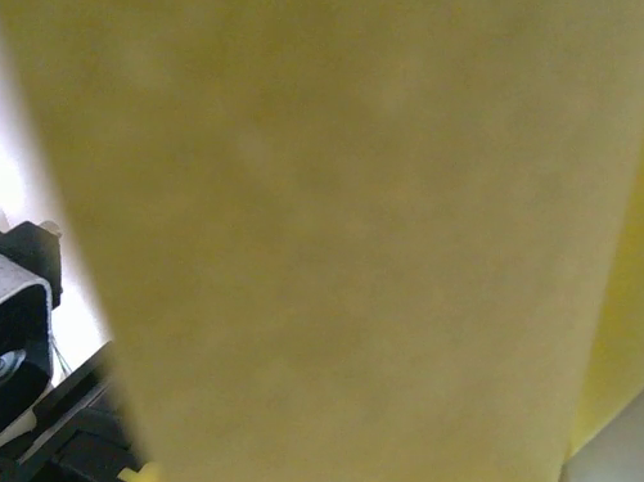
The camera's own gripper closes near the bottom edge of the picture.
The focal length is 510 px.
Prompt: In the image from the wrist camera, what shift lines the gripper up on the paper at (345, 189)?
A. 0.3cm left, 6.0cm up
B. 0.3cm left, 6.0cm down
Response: A. 0.3cm left, 6.0cm up

